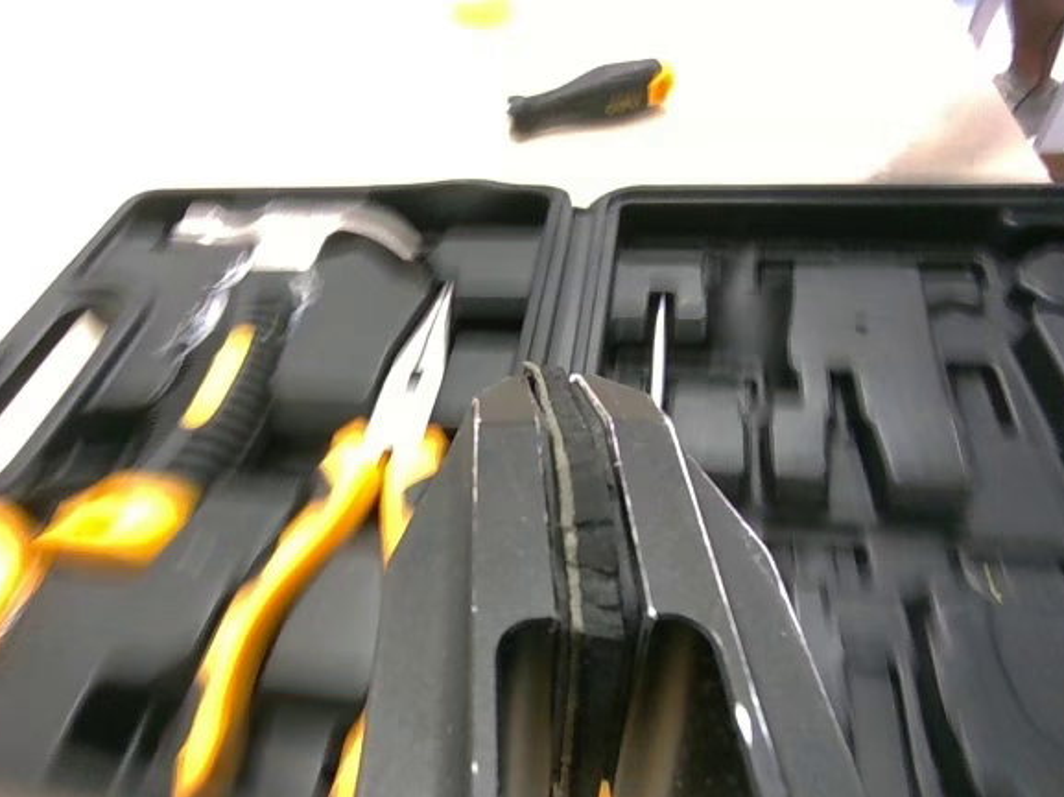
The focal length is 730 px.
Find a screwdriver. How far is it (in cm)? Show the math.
Position in the image: (627, 87)
Edge pixels: (508, 112), (674, 78)
Apparent size = √((674 - 508)² + (112 - 78)²) = 169 px
Physical size ≈ 8.2 cm
Depth = focal length × physical size / apparent size = 730 × 8.2 / 169 = 35.4 cm
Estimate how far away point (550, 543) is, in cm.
6.1
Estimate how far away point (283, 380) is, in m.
0.217
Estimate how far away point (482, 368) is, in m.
0.215
